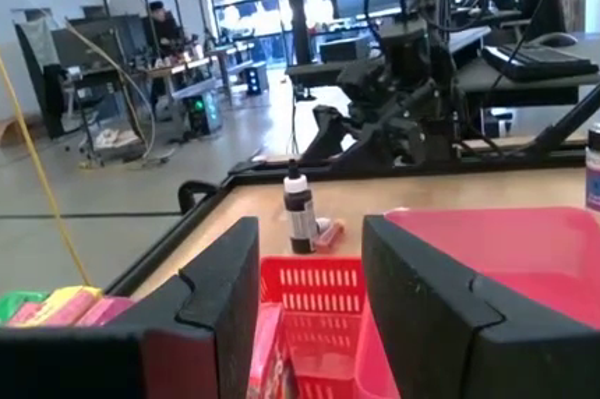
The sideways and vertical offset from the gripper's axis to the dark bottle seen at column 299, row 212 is 3.0 centimetres to the right and 19.8 centimetres down.
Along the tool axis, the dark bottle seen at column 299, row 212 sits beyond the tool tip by 38.9 centimetres.
